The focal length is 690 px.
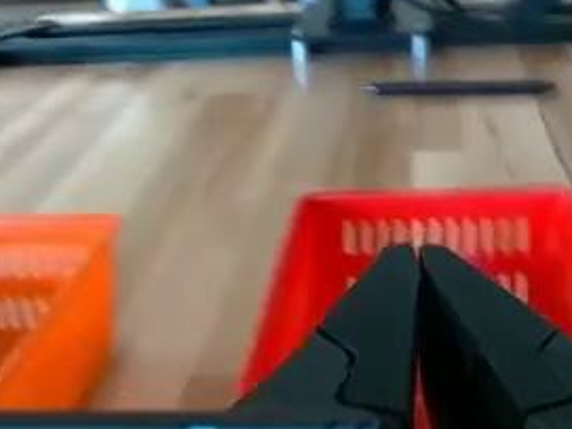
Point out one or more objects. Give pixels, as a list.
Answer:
- red bin (454,244)

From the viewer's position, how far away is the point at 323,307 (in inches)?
10.73

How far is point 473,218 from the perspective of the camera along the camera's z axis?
0.269 m

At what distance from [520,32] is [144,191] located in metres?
0.358

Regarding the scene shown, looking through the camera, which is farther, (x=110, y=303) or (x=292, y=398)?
(x=110, y=303)

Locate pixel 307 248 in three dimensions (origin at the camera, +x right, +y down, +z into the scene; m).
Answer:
(0.009, 0.013, 0.269)

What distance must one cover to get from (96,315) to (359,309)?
0.217 metres

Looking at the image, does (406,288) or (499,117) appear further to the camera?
(499,117)

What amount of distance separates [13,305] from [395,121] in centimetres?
27.1

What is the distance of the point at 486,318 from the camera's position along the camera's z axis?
7.6 centimetres

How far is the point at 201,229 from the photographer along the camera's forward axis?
381mm

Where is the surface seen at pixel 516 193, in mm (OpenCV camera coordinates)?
(92, -8, 264)

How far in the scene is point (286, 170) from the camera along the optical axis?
1.411 feet

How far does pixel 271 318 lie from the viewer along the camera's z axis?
8.79 inches

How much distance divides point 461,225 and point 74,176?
27.8 centimetres

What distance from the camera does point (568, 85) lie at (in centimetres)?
49.0

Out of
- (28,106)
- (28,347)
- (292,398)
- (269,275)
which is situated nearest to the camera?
(292,398)

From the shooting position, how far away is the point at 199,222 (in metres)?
0.387
